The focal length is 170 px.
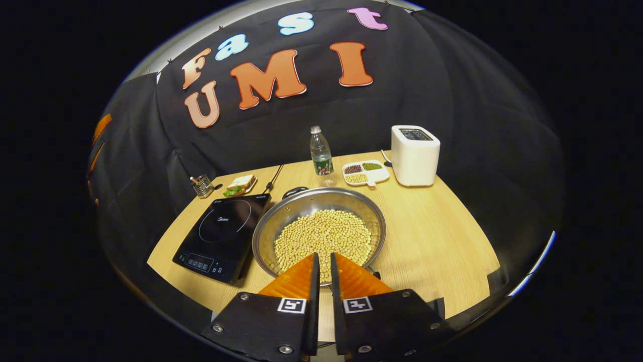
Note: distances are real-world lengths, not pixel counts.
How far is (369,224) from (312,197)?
0.155 m

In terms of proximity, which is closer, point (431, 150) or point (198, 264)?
point (198, 264)

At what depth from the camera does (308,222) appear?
38.1cm

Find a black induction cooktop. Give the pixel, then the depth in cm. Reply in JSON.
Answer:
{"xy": [221, 234], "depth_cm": 35.3}

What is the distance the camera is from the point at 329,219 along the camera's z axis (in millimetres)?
377

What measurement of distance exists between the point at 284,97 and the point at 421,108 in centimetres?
69.8

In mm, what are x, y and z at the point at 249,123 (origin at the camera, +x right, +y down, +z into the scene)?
(-378, -361, 717)

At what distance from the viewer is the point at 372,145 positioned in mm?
799

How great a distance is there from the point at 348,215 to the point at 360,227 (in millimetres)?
48

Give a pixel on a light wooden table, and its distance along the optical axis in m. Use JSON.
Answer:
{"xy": [441, 225], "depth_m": 0.287}

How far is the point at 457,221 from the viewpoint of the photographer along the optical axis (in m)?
0.279

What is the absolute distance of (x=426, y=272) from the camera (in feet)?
0.679

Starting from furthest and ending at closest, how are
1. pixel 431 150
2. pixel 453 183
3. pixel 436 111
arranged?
pixel 453 183 → pixel 436 111 → pixel 431 150

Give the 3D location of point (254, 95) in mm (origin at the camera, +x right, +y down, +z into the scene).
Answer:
(-333, -495, 625)

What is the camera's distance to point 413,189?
0.432 meters

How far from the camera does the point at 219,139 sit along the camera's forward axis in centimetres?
75.8

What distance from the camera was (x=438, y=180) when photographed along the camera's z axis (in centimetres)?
43.7

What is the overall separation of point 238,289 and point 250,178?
1.691 ft

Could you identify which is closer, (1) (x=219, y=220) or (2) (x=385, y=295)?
(2) (x=385, y=295)
